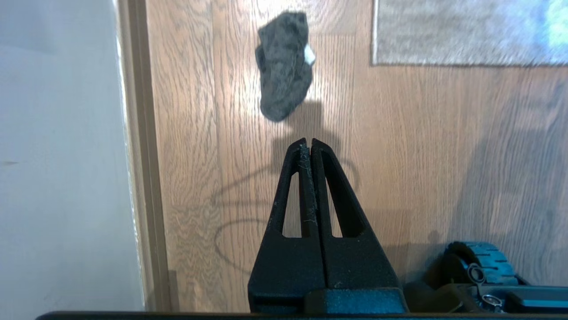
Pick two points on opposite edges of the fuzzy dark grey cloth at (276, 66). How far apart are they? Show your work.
Physical size ≈ 8.7 cm
Edge pixels: (259, 68), (308, 64)
Apparent size = √((308 - 259)² + (68 - 64)²) = 49 px
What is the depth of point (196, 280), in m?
0.612
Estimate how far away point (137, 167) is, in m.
0.498
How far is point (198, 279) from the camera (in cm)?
61.2
